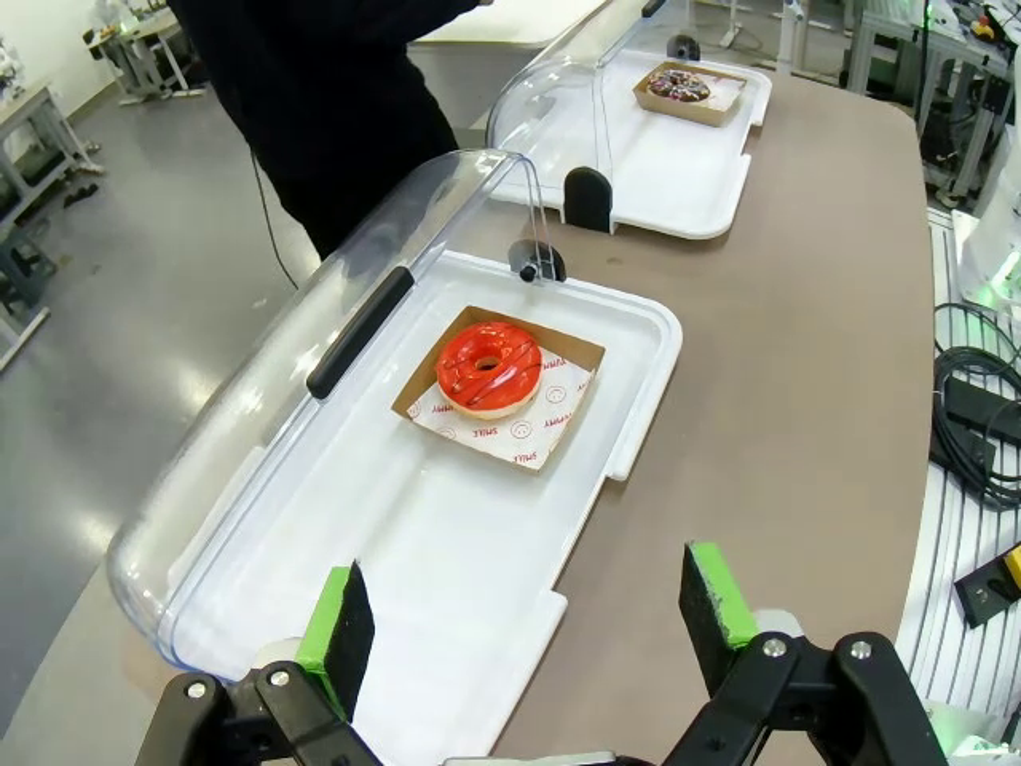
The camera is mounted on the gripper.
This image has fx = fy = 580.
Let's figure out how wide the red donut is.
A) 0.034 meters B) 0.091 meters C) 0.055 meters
B

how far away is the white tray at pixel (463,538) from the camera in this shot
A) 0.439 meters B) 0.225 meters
A

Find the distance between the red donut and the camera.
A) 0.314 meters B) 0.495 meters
B

